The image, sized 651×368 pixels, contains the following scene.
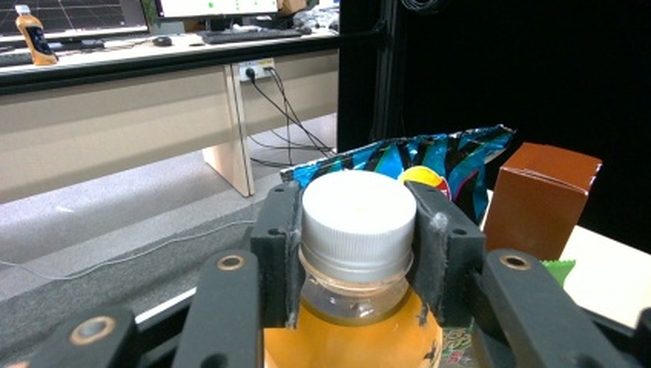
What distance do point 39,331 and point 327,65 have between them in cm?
152.7

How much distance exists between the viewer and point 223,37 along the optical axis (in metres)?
1.43

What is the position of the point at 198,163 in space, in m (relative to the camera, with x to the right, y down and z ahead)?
(-0.753, -0.120, 2.003)

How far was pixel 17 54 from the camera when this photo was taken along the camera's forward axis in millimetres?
1096

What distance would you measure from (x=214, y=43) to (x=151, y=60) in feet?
2.02

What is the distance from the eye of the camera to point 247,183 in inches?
65.36

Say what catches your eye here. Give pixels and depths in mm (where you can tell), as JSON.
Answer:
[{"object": "bottle", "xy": [353, 223]}, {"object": "blue snack bag", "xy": [429, 157], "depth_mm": 247}, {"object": "brown carton", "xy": [541, 198], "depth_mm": 204}]

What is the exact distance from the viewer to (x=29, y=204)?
162.1cm

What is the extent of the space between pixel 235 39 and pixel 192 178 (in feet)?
2.70

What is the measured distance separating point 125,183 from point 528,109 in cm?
189.2

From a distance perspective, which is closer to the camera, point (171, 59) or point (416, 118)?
point (171, 59)

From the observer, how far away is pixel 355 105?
4.463ft

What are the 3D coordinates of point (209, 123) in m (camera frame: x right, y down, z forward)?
(-0.483, -0.253, 1.406)

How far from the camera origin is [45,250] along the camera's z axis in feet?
4.40

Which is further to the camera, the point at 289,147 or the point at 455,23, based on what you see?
the point at 289,147

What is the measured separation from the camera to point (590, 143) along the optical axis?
93.3 cm

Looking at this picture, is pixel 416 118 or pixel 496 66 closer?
pixel 496 66

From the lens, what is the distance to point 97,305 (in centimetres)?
113.3
